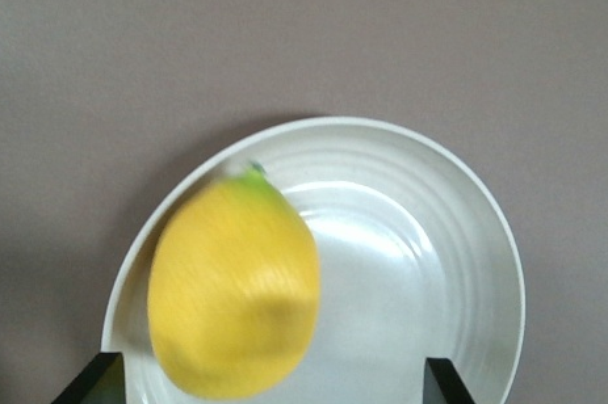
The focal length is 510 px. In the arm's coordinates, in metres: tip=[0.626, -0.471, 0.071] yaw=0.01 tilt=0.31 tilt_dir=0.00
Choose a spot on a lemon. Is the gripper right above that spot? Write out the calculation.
Lemon: at (231, 289)
Spot straight below the gripper: (263, 359)
Gap right in the picture ≈ -0.011 m
Gap up in the picture ≈ 0.027 m
Picture right, in the arm's axes = (cos(yaw), sin(yaw)) = (cos(0.01), sin(0.01)) = (1.000, 0.010)
Picture up, in the arm's axes = (-sin(yaw), cos(yaw)) = (-0.010, 1.000)
Move = gap right × picture right + gap up × picture up = -0.011 × (1.000, 0.010) + 0.027 × (-0.010, 1.000) = (-0.011, 0.027) m
New position = tip + move = (0.626, -0.471) + (-0.011, 0.027) = (0.615, -0.444) m
Length of the move = √((-0.011)² + 0.027²) = 0.029 m
Lined up (within 0.02 m)? 0.029 ≥ 0.02, so no
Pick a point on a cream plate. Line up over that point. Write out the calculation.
Cream plate: at (435, 262)
Spot straight below the gripper: (263, 359)
Gap right in the picture ≈ 0.096 m
Gap up in the picture ≈ 0.016 m
Picture right, in the arm's axes = (cos(yaw), sin(yaw)) = (cos(0.01), sin(0.01)) = (1.000, 0.010)
Picture up, in the arm's axes = (-sin(yaw), cos(yaw)) = (-0.010, 1.000)
Move = gap right × picture right + gap up × picture up = 0.096 × (1.000, 0.010) + 0.016 × (-0.010, 1.000) = (0.096, 0.017) m
New position = tip + move = (0.626, -0.471) + (0.096, 0.017) = (0.722, -0.454) m
Length of the move = √(0.096² + 0.017²) = 0.097 m
Lined up already (within 0.02 m)? 0.097 ≥ 0.02, so no
